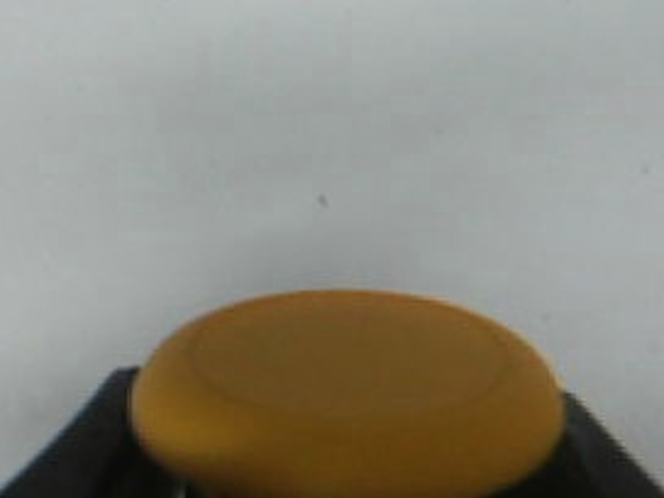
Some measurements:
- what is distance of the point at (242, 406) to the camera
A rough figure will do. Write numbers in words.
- ten centimetres
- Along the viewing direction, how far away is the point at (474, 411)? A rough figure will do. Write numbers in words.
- ten centimetres
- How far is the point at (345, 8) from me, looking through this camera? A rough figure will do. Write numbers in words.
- twenty-three centimetres
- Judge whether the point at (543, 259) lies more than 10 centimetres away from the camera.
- yes
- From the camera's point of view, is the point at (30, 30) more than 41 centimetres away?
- no
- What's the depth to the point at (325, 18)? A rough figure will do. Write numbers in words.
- twenty-three centimetres
